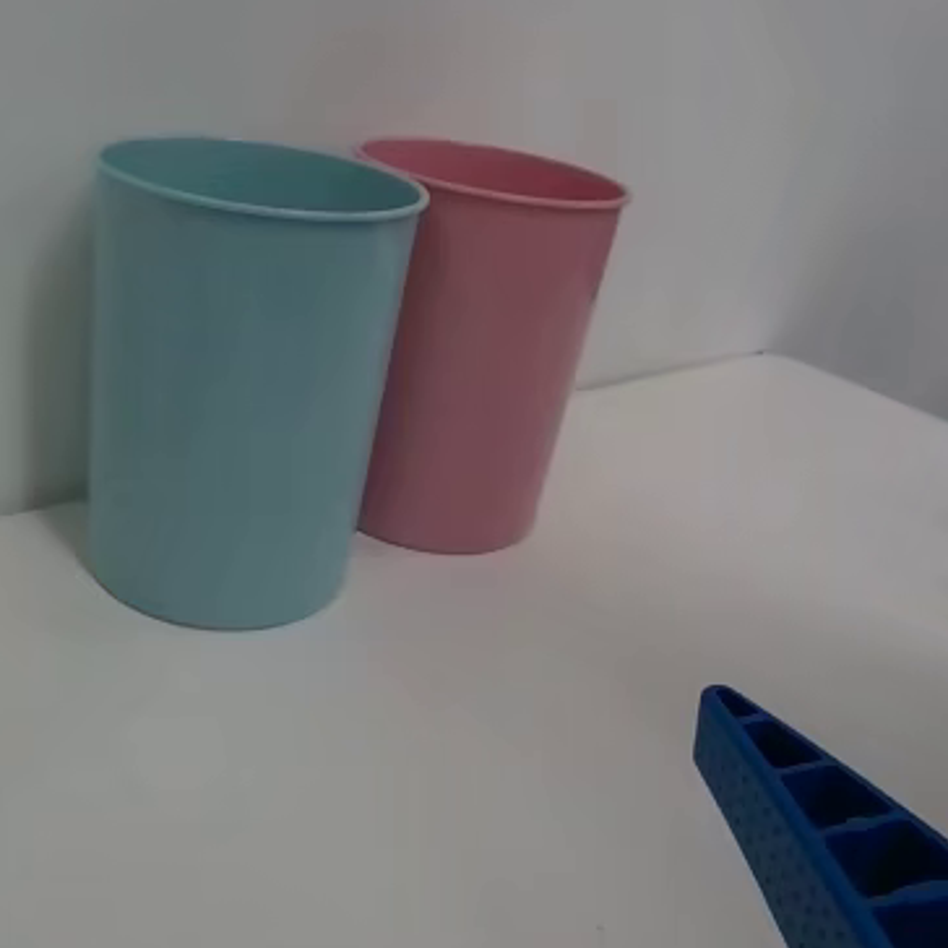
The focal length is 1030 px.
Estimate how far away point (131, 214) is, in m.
0.446
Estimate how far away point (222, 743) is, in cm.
44.9
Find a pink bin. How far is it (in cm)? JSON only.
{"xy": [483, 345], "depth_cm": 56.6}
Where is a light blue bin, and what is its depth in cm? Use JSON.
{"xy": [240, 373], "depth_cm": 46.3}
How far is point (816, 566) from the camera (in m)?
0.662
